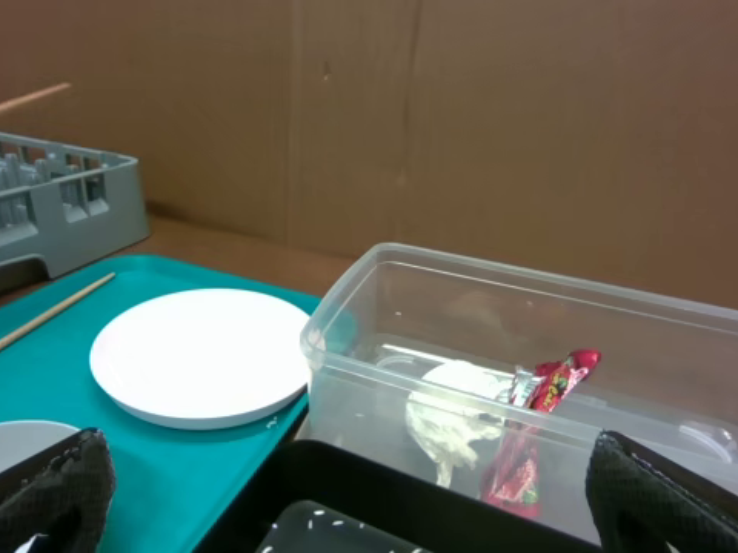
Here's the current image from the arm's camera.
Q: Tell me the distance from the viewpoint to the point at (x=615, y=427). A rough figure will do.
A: 39 centimetres
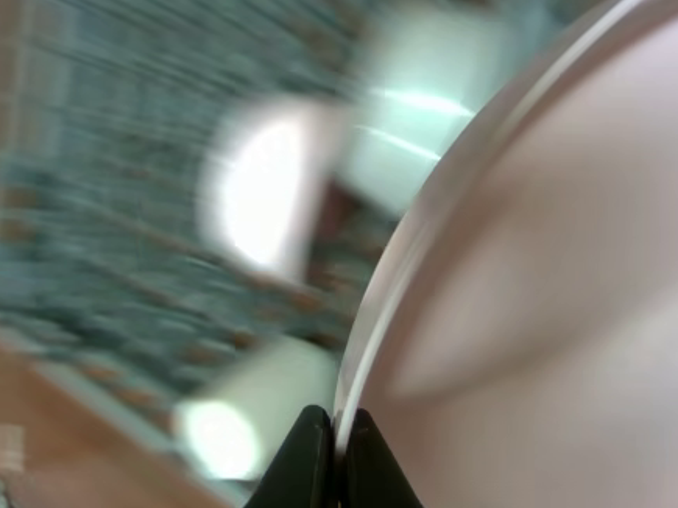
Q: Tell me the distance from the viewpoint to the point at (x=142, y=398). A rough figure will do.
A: 48 centimetres
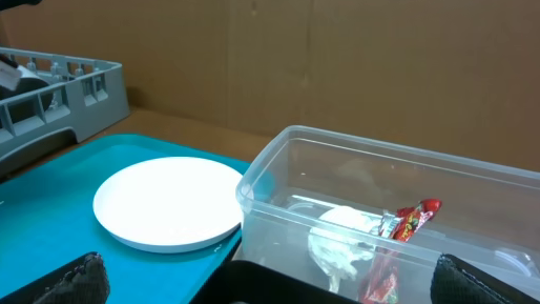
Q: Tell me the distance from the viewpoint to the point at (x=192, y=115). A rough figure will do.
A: 71 centimetres
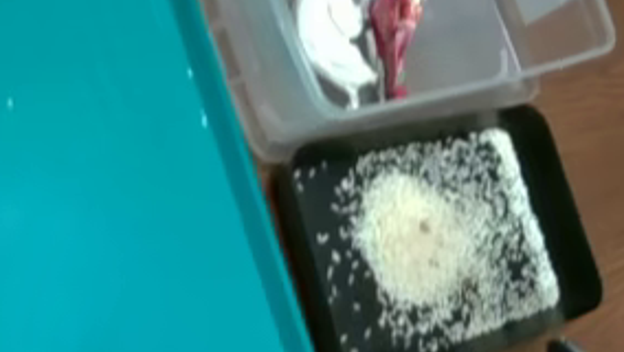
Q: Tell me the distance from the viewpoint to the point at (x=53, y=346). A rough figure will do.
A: 43 centimetres
